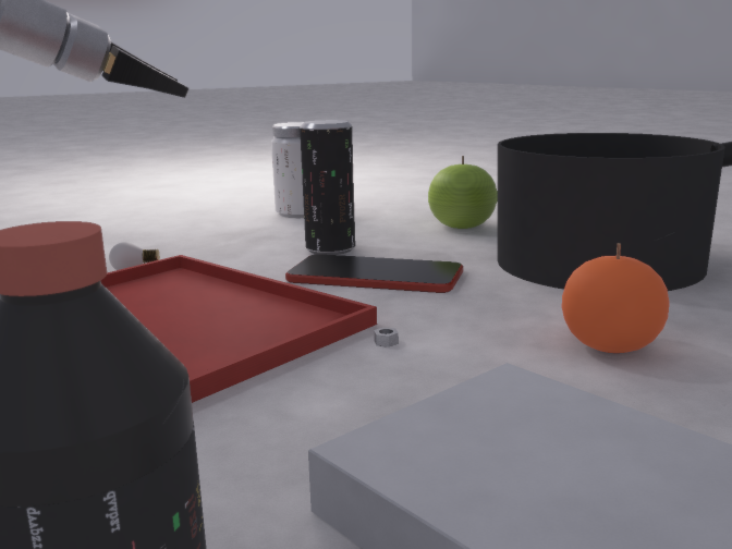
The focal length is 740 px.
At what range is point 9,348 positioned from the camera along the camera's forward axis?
18.9 cm

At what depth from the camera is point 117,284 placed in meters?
0.671

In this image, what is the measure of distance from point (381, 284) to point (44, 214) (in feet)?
1.912

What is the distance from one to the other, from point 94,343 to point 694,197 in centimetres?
54.4

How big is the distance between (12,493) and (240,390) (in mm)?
275

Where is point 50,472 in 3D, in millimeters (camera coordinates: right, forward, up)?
(-78, 184, -49)

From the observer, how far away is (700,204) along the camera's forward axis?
61.5cm

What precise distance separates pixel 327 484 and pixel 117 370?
0.147 m

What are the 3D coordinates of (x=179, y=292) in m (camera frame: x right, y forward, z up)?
(-0.163, 0.644, -0.016)

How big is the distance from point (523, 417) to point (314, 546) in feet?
0.371

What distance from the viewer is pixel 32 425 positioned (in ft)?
0.601

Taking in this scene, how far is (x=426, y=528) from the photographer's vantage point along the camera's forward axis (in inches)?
10.70

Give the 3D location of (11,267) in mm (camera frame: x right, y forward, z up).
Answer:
(-90, 188, 2)

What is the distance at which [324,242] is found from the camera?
757 mm

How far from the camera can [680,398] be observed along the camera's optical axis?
43.4 cm

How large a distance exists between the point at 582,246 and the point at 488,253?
15.0 centimetres

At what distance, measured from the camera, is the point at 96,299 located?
20.2cm

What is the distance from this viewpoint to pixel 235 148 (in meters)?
1.679
